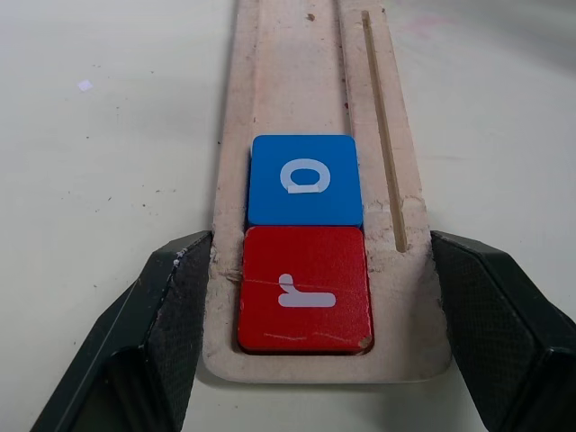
the spot at (128, 229) camera distance ... 110 millimeters
the spot at (259, 160) camera depth ... 105 millimeters
the spot at (287, 229) depth (from camera) ... 95 millimeters
the spot at (256, 230) vs the spot at (532, 418) closest ... The spot at (532, 418)
sensor-to-spot at (231, 91) distance ... 127 millimeters
distance from camera to the spot at (166, 176) ... 120 millimeters
